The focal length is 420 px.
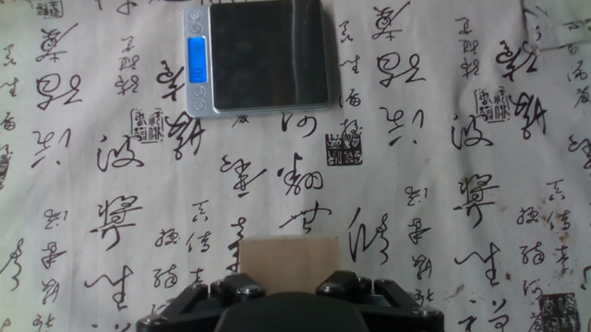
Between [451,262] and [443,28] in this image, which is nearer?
[451,262]

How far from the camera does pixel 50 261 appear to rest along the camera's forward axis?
13.34 inches

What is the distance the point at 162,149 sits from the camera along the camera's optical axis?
0.355 m

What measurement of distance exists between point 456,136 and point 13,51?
1.298 feet

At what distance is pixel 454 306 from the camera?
0.335 meters

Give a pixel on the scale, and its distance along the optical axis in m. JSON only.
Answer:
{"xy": [263, 53], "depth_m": 0.358}

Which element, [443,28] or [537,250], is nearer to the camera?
[537,250]

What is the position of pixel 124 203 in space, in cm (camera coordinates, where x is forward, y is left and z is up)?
(34.7, 14.4, -3.4)

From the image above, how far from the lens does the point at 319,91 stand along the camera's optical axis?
35.6cm

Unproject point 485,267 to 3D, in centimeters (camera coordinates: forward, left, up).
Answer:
(34.0, -15.2, -8.6)

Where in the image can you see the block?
(291, 251)

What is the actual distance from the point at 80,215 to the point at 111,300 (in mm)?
74

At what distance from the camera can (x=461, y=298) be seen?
0.336 m

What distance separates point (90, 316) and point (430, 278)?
27.4 cm

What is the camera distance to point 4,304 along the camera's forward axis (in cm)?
33.3

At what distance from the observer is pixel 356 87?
0.366 m

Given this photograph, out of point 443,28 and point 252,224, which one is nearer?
point 252,224

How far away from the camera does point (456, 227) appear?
0.346 meters

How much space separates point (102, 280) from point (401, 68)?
1.007 feet
